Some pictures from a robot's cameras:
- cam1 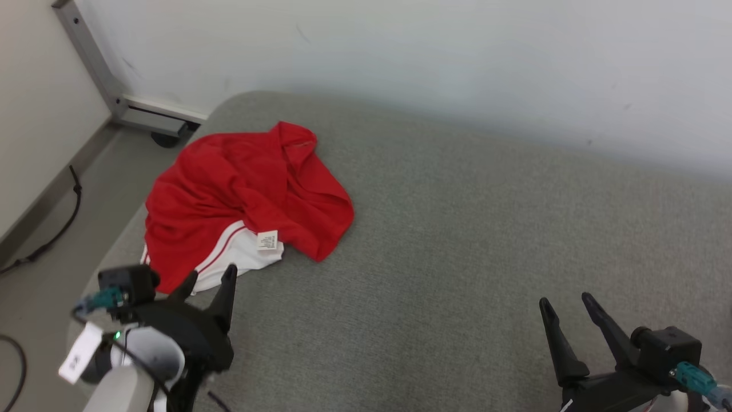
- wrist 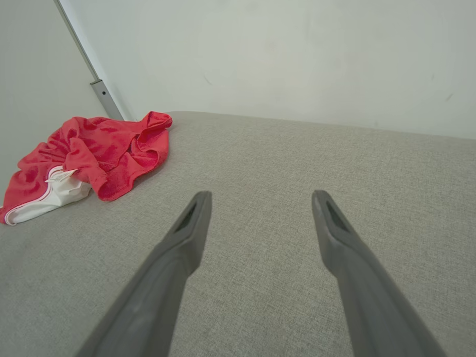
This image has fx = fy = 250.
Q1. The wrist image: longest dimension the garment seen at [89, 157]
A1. 250 mm.

